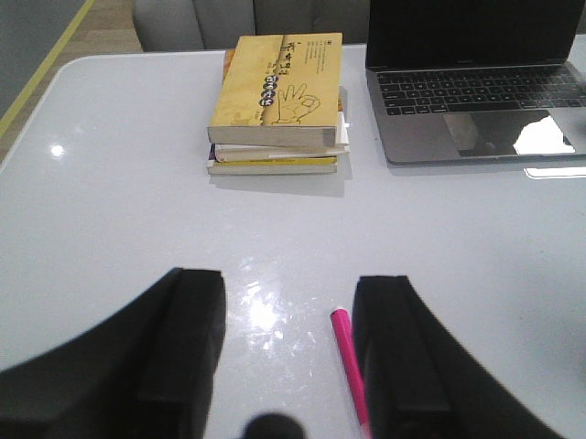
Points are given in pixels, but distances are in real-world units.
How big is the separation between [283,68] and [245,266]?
0.272 m

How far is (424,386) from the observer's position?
7.6cm

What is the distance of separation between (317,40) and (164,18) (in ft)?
1.292

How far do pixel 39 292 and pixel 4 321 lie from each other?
0.037 metres

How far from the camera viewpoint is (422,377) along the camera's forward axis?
0.256ft

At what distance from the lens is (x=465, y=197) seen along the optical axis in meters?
0.502

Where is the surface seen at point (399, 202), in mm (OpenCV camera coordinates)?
(118, 4, 499)

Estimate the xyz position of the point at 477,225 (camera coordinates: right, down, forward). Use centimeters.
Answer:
(19.2, 2.8, 47.3)

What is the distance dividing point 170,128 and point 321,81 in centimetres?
21.3

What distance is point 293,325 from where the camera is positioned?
15.78 inches

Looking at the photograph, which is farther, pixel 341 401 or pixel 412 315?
pixel 341 401

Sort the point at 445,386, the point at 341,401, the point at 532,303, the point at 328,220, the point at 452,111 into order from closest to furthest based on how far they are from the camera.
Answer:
the point at 445,386
the point at 341,401
the point at 532,303
the point at 328,220
the point at 452,111

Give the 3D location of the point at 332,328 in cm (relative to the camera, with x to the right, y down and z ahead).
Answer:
(3.4, 11.5, 39.7)

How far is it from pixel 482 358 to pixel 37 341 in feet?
1.257

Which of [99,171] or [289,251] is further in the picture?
[99,171]

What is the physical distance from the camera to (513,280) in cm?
42.6

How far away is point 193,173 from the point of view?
21.36 inches

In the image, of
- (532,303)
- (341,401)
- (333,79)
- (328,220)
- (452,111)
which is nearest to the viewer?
(341,401)

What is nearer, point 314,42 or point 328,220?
point 328,220

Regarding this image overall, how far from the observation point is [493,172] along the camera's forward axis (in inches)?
20.75

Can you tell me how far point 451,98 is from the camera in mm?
617

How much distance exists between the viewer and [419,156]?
53.9 cm

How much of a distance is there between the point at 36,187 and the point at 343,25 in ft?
2.219
